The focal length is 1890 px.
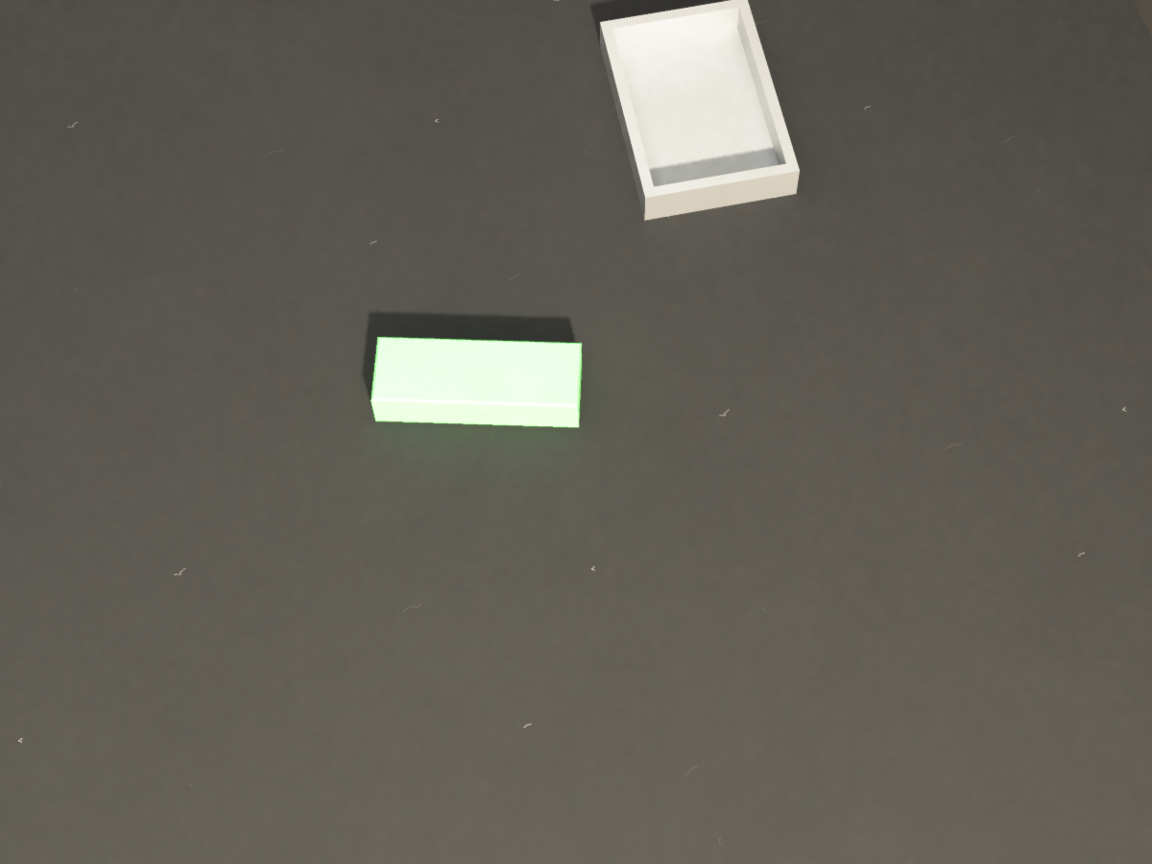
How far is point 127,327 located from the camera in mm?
773

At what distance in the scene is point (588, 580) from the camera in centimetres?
71.9

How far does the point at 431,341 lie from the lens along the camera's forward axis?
74.6cm

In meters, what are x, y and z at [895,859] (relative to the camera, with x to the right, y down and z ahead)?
(0.113, 0.151, 0.668)

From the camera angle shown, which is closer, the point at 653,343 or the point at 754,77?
the point at 653,343

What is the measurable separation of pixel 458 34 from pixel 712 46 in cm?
11.3

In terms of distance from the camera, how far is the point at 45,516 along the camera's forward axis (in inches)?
28.92

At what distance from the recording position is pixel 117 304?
0.778 m

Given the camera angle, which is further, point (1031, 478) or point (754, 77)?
point (754, 77)

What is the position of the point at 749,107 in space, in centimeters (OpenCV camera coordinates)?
(7.5, -14.0, 81.4)

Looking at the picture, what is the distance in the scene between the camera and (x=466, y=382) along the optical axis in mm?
737

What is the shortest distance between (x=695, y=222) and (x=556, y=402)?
4.42 inches

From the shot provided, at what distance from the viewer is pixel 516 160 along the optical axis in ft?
2.649

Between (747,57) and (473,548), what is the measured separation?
0.841 feet

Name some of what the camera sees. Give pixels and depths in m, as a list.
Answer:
- tray (698, 108): 0.814 m

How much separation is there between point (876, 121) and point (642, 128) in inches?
3.97

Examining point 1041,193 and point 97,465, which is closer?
point 97,465

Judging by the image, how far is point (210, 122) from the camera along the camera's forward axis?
32.25 inches
